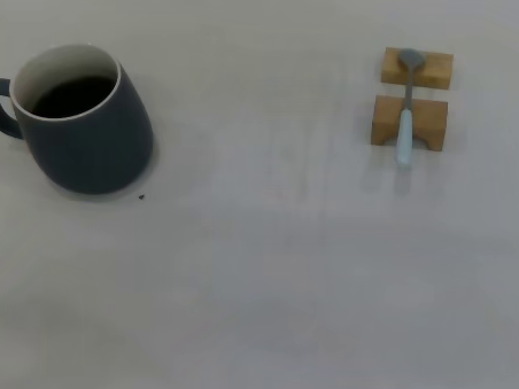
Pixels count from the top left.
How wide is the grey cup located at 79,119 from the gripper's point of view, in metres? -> 0.088 m
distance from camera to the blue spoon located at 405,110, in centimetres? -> 56.3 cm
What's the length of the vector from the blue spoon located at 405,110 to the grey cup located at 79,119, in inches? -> 9.7 in
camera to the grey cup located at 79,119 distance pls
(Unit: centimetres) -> 48.7 cm
